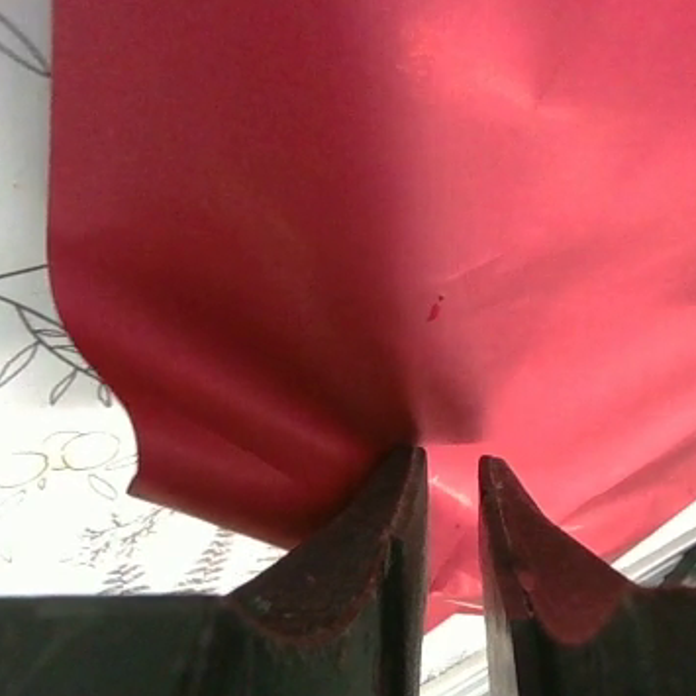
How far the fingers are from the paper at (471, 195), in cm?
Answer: 5.6cm
